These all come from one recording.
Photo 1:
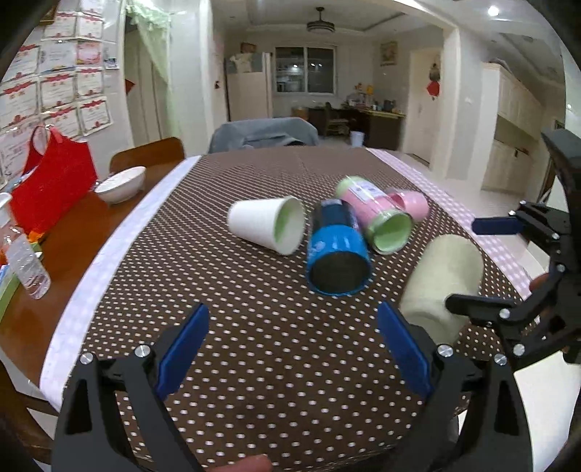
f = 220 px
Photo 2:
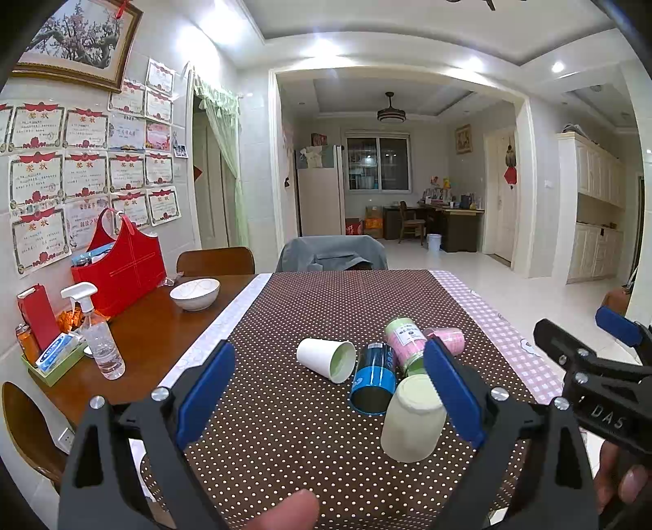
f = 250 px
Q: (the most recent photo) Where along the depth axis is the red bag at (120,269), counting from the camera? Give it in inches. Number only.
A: 26.5
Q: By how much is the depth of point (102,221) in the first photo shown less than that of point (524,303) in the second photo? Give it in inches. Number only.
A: 62.1
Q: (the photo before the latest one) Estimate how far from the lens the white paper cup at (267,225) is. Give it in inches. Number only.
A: 9.9
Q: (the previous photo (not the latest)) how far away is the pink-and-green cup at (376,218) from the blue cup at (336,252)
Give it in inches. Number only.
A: 3.8
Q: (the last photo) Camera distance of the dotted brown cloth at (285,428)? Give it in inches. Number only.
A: 12.0
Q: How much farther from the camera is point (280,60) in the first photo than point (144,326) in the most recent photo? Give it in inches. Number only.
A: 116.7
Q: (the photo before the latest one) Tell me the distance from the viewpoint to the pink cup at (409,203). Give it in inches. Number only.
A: 11.7
